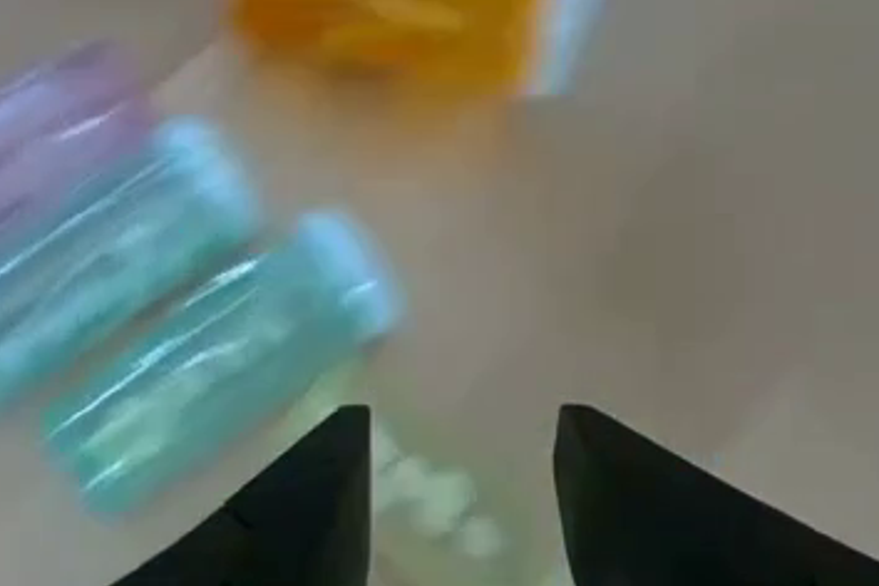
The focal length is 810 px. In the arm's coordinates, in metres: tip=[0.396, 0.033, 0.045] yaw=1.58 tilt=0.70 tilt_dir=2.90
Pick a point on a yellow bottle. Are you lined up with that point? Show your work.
Yellow bottle: at (453, 554)
Where the gripper would land if lowered vertically: (383, 494)
Error right in the picture ≈ 0.014 m
Error up in the picture ≈ -0.011 m
Picture right, in the arm's axes = (cos(yaw), sin(yaw)) = (cos(1.58), sin(1.58)) = (-0.009, 1.000)
Picture up, in the arm's axes = (-sin(yaw), cos(yaw)) = (-1.000, -0.009)
Move = error right × picture right + error up × picture up = 0.014 × (-0.009, 1.000) + (-0.011) × (-1.000, -0.009) = (0.011, 0.014) m
Goal = tip + move = (0.396, 0.033) + (0.011, 0.014) = (0.407, 0.047) m
Distance to move = √(0.011² + 0.014²) = 0.018 m
Lined up (within 0.02 m)? 0.018 < 0.02, so yes
